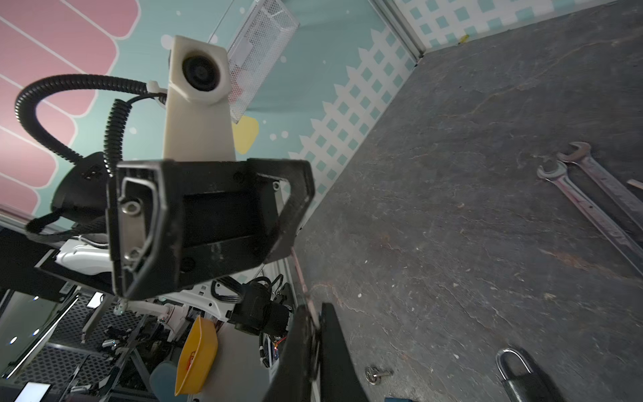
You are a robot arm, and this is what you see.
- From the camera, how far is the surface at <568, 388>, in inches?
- ~7.5 inches
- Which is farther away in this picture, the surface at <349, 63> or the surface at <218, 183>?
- The surface at <349, 63>
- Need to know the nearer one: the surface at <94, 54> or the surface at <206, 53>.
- The surface at <206, 53>
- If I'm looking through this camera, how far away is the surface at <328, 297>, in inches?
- ~18.5 inches
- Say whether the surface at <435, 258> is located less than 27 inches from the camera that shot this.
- Yes
